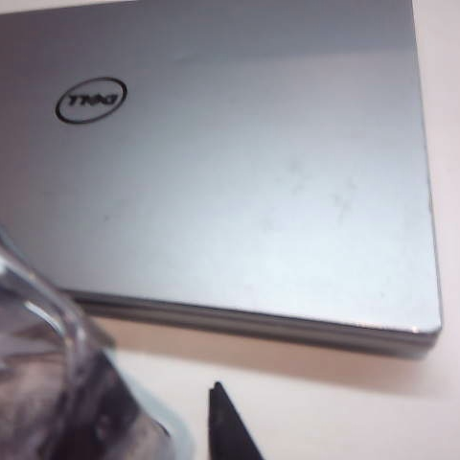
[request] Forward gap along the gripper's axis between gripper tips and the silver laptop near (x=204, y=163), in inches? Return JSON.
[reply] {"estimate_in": 4.4}
